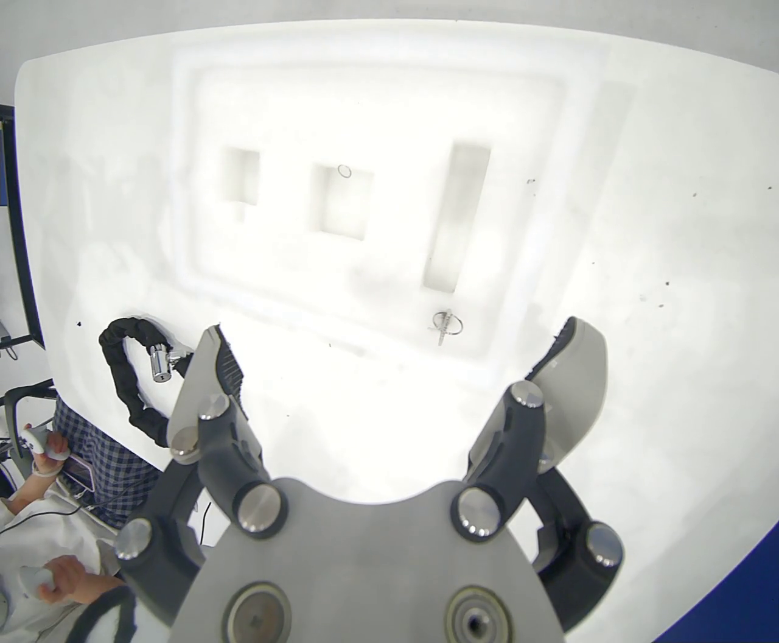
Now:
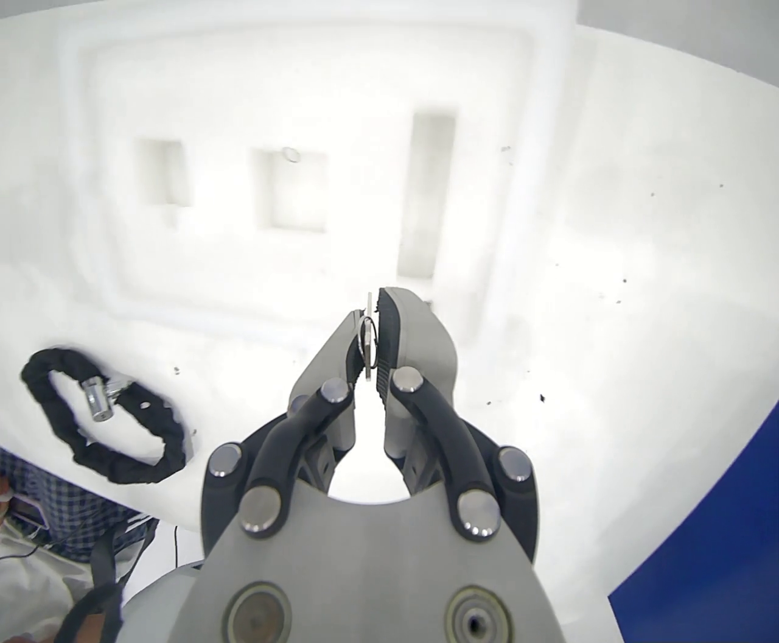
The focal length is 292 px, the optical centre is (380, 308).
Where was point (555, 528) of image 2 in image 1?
hidden
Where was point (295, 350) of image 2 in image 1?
[328, 342]
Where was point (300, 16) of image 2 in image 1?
[362, 54]
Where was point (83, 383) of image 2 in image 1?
[150, 349]
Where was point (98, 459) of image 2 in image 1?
[150, 422]
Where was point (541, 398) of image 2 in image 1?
hidden
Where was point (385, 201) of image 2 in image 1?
[419, 213]
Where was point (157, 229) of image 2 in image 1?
[230, 222]
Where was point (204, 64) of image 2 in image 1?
[283, 90]
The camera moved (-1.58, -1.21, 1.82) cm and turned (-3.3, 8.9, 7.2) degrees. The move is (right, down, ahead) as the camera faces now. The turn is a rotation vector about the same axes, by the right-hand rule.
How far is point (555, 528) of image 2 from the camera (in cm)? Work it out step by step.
Same point in image 1: hidden, so can't triangulate
Estimated depth: about 29.6 cm
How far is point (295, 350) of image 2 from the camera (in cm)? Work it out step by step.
Same point in image 1: (328, 342)
Lens distortion: small
Corrected for the turn = (328, 342) rotated by (3.3, -8.9, -7.2) degrees = (284, 335)
Parallax in y = 335 - 350 = -15 px
Pixels from centre = 335 - 308 = 27 px
Depth = (focal length * move down - pixels from centre * move ahead) / parallax = (292 * (-1.21) - 27 * 1.82) / (-15) = (-353.32 - 49.14) / (-15) = -402.46 / (-15) = 26.8 cm
